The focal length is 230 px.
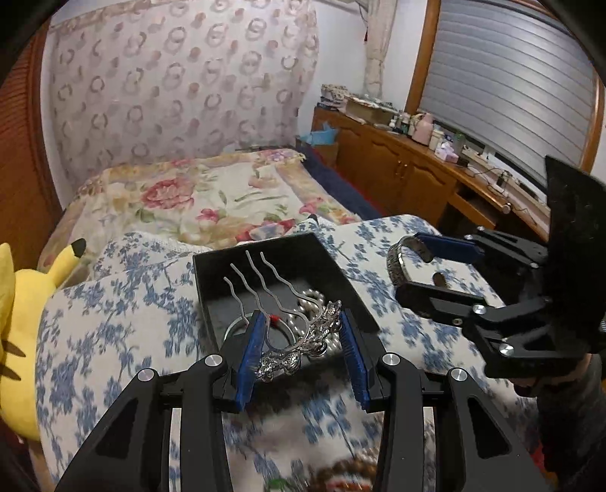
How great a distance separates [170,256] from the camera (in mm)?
591

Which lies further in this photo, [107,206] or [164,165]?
[164,165]

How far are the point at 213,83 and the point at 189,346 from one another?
6.406 feet

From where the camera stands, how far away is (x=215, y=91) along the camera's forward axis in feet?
4.616

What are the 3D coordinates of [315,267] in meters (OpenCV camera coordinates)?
(0.014, 0.010, 0.255)

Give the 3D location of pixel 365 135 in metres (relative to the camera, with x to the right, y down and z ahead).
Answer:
(0.464, -0.910, 1.520)

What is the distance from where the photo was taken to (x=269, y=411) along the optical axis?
165 mm

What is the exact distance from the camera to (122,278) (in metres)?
0.224

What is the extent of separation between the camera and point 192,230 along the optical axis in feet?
2.312

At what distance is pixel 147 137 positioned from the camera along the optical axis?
53.47 inches

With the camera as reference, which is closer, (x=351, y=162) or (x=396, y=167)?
(x=396, y=167)

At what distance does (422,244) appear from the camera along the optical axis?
0.528 ft

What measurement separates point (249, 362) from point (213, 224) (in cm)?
73.9

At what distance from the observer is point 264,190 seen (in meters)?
0.975

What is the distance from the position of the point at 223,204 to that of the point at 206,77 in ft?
4.380

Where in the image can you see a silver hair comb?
(314, 339)

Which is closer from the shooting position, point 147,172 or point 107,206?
point 107,206

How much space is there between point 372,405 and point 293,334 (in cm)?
15.3
